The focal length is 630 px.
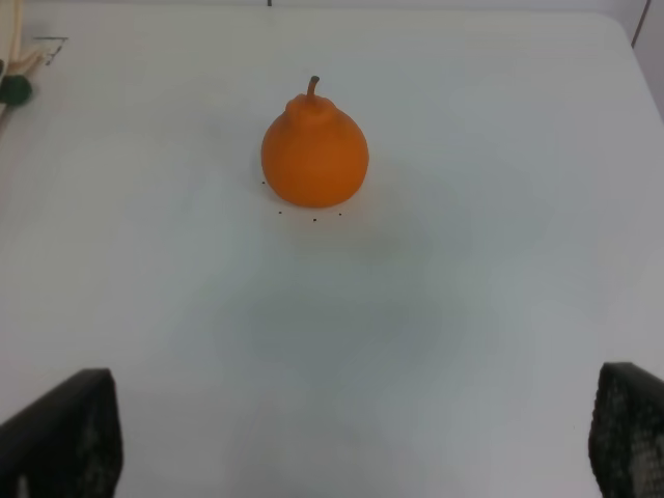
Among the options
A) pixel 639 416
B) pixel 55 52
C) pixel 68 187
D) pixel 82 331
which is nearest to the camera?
pixel 639 416

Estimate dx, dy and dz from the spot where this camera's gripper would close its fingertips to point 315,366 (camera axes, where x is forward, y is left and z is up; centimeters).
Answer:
(29.0, 1.4, -4.6)

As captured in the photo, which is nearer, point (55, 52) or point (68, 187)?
point (68, 187)

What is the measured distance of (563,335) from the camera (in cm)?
42.9

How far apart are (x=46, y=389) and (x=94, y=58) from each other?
60.8 cm

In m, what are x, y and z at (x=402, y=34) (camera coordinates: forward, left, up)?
(0.685, -0.073, 0.232)

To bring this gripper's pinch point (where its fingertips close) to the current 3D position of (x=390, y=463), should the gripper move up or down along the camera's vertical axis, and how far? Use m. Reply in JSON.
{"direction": "down", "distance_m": 0.094}

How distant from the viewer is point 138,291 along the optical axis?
45.0 centimetres

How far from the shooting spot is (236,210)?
0.505 metres

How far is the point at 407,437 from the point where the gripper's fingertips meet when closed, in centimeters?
27.4

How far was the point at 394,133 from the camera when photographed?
0.572 metres

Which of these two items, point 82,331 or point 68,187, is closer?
point 82,331

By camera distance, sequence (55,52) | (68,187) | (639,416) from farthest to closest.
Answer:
(55,52) > (68,187) > (639,416)

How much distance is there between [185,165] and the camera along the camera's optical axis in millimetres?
539

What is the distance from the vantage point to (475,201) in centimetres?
51.5

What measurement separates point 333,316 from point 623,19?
538 millimetres

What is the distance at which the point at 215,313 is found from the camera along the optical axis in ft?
1.434

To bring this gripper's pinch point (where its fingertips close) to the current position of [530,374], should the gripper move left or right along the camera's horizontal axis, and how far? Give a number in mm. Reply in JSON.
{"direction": "right", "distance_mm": 124}

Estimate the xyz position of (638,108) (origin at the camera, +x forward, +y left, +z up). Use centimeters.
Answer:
(60.4, -28.8, 13.4)

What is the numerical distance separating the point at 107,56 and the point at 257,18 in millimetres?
167

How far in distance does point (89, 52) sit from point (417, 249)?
40.6 centimetres

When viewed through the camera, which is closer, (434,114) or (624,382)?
(624,382)

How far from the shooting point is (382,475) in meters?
0.363

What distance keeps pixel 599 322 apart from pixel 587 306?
0.045 ft

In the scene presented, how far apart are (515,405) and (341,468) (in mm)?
115

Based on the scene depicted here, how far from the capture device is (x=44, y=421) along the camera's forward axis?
9.9cm

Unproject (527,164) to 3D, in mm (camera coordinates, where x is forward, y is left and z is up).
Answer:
(547, -166, 74)
